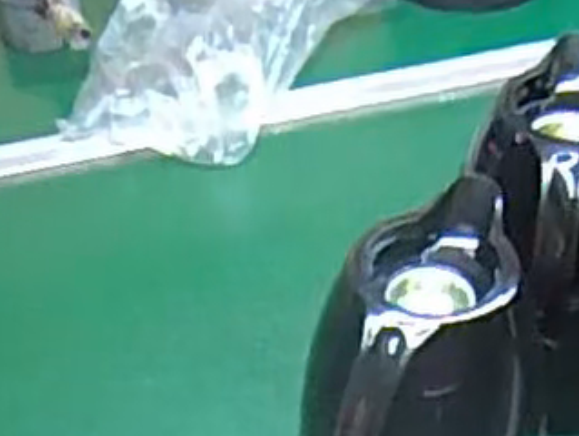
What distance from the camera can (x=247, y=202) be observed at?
99.1 centimetres

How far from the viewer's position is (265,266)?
39.29 inches

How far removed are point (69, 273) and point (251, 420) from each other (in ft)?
0.871

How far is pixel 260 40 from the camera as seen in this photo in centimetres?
98.8

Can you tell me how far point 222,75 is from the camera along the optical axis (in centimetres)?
92.4

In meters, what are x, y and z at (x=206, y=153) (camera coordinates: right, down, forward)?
(-0.066, -0.050, 0.947)

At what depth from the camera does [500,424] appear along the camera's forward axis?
59.1cm

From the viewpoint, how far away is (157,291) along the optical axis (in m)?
0.994

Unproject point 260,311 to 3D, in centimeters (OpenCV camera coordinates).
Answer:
(-2.4, 7.8, 100.0)

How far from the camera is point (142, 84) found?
1.004m

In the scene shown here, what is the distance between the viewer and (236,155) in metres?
0.951

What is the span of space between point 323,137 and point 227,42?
108 mm

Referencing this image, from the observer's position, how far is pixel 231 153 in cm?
94.9

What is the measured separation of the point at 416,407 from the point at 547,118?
0.191 meters

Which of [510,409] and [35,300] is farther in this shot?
[35,300]

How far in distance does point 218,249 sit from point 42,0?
0.893 ft

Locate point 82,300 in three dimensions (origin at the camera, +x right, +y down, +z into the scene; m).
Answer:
(-0.171, 0.068, 0.982)

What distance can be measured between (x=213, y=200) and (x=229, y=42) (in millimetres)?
128

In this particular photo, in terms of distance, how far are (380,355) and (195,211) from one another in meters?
0.480
